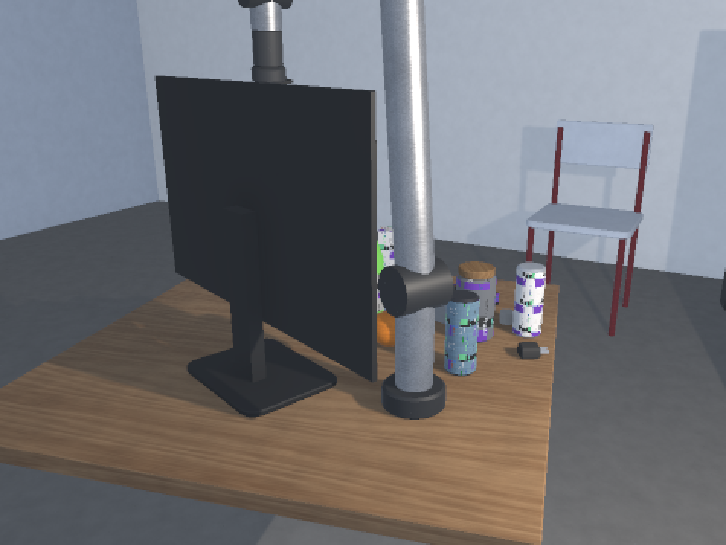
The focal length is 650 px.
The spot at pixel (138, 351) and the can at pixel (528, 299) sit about 700 millimetres from each other.
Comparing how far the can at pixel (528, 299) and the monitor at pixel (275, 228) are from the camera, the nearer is the monitor.
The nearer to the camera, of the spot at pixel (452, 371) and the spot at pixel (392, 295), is the spot at pixel (392, 295).
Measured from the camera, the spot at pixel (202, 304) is 1380 millimetres away.
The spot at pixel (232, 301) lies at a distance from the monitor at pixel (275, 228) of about 164 millimetres.
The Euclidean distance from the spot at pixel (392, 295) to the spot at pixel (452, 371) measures 230 millimetres.
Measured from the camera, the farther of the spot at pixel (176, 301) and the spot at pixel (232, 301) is the spot at pixel (176, 301).
